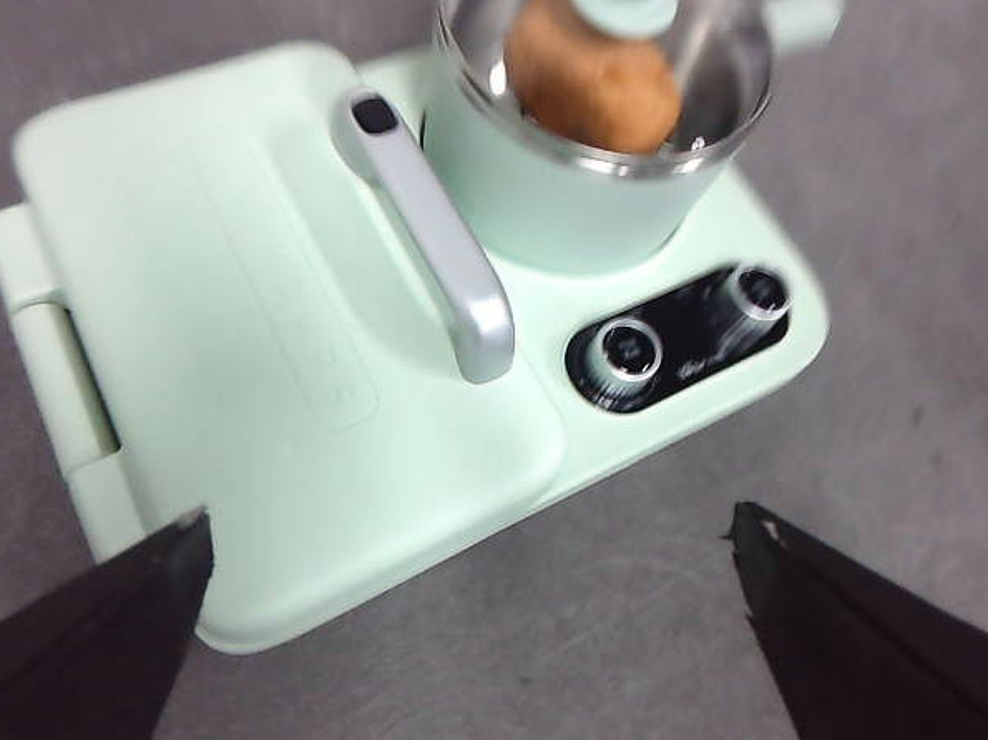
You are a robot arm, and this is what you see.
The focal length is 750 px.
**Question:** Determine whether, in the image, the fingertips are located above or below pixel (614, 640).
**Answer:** above

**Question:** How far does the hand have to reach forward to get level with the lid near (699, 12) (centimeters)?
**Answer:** roughly 32.0 cm

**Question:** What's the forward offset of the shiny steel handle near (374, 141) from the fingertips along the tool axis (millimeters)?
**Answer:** roughly 226 mm

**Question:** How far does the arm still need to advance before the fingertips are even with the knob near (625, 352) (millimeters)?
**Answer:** roughly 227 mm

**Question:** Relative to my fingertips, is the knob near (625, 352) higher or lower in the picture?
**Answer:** higher

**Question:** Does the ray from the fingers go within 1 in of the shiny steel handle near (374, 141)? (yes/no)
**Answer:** no

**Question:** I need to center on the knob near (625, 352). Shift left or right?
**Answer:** right

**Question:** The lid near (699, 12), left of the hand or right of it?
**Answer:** right

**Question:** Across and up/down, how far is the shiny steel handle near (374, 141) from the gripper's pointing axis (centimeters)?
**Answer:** left 4.3 cm; up 4.2 cm

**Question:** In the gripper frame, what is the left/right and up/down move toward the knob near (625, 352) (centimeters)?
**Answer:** right 7.0 cm; down 5.5 cm

